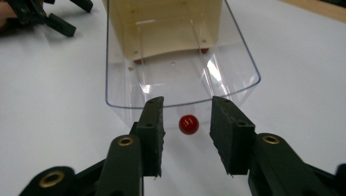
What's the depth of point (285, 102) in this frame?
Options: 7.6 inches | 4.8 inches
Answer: 7.6 inches
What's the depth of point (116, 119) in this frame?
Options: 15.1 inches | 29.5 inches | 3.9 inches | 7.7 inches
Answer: 7.7 inches
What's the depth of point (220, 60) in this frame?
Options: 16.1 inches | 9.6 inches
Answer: 9.6 inches
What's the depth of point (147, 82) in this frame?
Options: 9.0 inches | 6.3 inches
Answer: 9.0 inches
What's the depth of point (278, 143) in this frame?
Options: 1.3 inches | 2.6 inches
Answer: 2.6 inches
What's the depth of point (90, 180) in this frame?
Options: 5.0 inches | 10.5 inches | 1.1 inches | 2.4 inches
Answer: 2.4 inches
